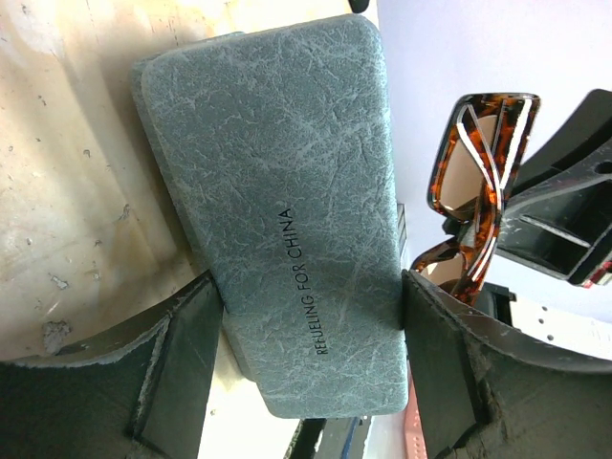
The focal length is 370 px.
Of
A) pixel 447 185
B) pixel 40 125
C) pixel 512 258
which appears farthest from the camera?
pixel 512 258

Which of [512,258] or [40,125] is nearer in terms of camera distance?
[40,125]

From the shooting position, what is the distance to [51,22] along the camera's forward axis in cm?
10.6

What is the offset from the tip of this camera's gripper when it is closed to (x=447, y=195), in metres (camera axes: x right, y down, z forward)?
(0.064, -0.036, 0.030)

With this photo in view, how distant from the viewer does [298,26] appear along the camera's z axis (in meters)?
0.09

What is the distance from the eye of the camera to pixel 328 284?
12.8 centimetres

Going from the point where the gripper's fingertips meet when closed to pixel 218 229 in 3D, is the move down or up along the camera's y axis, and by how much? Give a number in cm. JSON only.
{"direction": "up", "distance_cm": 1.9}

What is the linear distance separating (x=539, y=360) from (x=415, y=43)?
2.150ft

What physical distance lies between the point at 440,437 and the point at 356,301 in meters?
0.05

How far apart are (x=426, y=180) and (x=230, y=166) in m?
0.65

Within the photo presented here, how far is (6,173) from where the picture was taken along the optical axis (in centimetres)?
9.4

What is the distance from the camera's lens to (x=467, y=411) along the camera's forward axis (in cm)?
8.3

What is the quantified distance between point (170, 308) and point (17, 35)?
0.08 m

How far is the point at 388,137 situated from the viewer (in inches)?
4.12

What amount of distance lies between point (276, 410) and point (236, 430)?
0.04m

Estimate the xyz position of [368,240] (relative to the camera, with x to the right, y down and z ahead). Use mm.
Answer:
(18, 3, 119)

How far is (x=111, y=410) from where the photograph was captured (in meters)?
0.07

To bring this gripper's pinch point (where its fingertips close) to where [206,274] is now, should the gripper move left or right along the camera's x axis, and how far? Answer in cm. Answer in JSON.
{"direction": "left", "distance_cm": 3.8}

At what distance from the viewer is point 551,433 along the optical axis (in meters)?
0.06

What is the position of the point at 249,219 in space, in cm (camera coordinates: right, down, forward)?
(-1.9, -0.3, 11.7)

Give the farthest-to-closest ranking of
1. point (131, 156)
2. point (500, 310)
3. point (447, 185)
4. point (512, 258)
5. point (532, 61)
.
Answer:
1. point (532, 61)
2. point (500, 310)
3. point (512, 258)
4. point (447, 185)
5. point (131, 156)

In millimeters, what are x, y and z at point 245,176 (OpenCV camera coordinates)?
(-19, -16, 110)

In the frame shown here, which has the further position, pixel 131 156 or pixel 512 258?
pixel 512 258

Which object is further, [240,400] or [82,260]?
[240,400]

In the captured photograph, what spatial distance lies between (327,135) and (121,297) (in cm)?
8.8

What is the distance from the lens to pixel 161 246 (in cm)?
14.4

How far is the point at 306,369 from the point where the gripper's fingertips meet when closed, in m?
0.04
